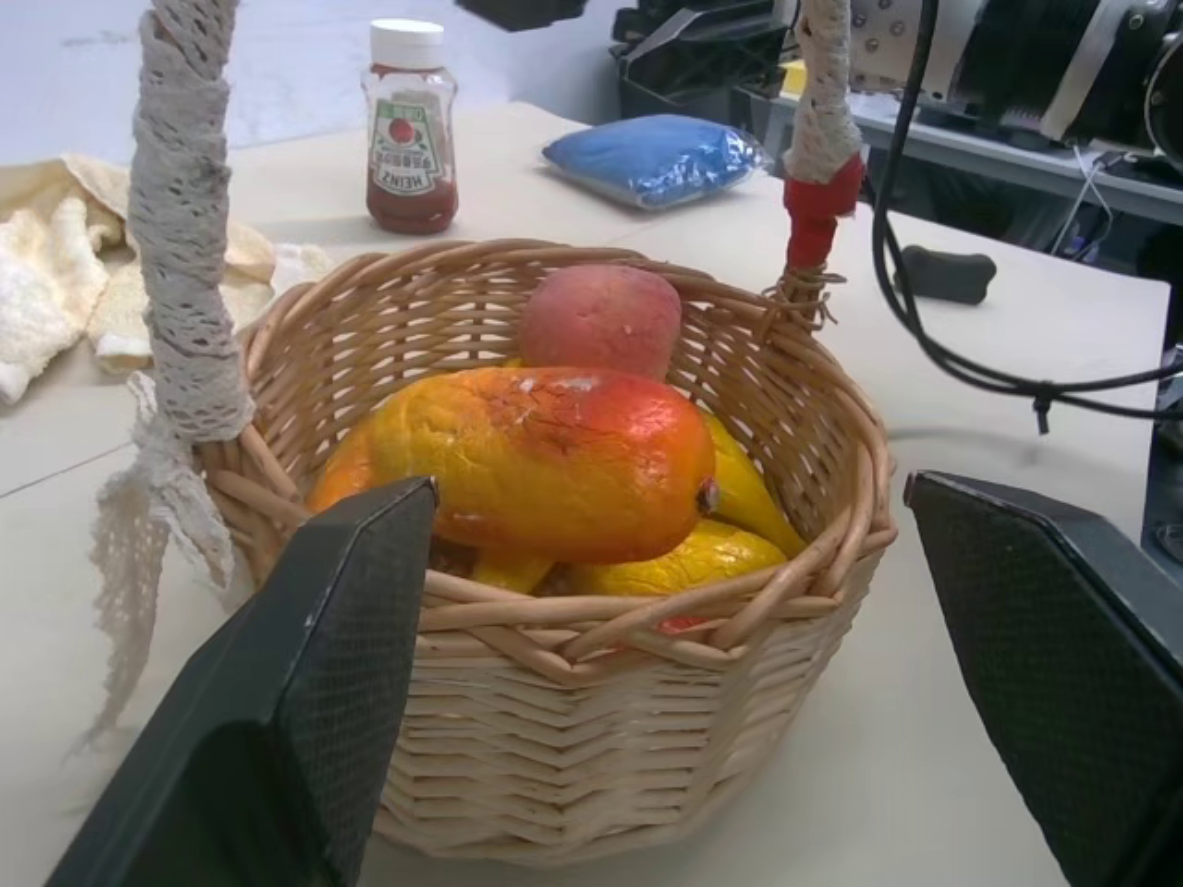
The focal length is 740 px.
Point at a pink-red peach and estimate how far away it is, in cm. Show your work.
Position in the image: (594, 315)
Edge pixels: (525, 310), (679, 327)
Size in pixels = sqrt((679 - 525)**2 + (327 - 310)**2) = 155 px
Real size ~ 5.8 cm
Depth = focal length * real size / size in pixels = 740 * 5.8 / 155 = 27.7 cm
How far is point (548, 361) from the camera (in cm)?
26.6
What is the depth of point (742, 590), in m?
0.145
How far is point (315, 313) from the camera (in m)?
0.231
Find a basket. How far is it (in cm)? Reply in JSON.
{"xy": [573, 730], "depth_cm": 14.8}
